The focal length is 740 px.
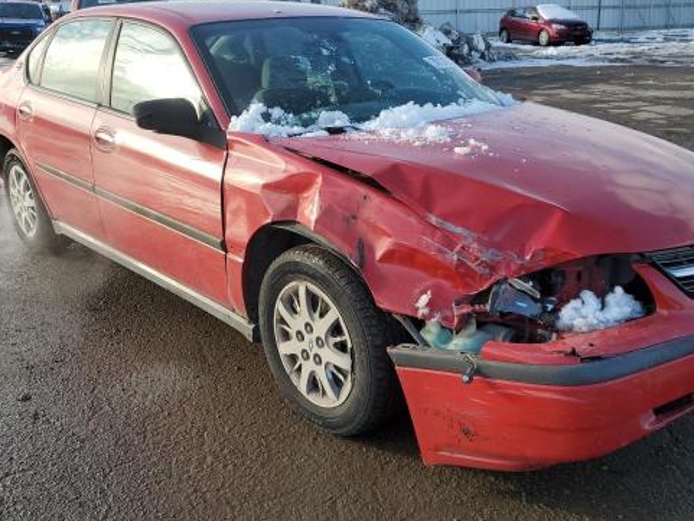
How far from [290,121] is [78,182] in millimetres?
1578

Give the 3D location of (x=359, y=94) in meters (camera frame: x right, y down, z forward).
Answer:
(0.06, -0.80, 3.56)

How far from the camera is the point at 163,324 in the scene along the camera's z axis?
13.4 ft

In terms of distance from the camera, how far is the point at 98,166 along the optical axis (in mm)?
3924

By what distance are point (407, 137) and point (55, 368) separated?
6.67 ft

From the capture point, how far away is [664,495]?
8.20ft

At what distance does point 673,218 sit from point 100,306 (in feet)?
10.4

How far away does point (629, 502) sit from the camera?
2.48m

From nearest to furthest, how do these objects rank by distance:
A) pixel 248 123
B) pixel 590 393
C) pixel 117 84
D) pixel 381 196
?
pixel 590 393
pixel 381 196
pixel 248 123
pixel 117 84

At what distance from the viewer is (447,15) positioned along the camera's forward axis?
109ft

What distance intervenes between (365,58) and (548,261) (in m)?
1.94

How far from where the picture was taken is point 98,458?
288 cm

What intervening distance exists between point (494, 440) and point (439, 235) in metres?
0.67

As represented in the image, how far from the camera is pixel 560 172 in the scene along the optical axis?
8.63 feet

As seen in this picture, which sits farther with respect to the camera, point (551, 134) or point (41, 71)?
point (41, 71)

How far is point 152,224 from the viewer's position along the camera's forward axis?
359 cm

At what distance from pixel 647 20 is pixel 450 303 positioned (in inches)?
1584

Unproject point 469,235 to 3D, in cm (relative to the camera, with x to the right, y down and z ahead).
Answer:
(39, -8, 235)

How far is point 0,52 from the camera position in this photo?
2277 cm

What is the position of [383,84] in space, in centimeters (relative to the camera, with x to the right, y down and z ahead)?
(18, -88, 369)

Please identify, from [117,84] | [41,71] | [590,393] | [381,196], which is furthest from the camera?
[41,71]

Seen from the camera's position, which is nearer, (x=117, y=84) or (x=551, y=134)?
(x=551, y=134)

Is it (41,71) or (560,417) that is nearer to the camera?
(560,417)
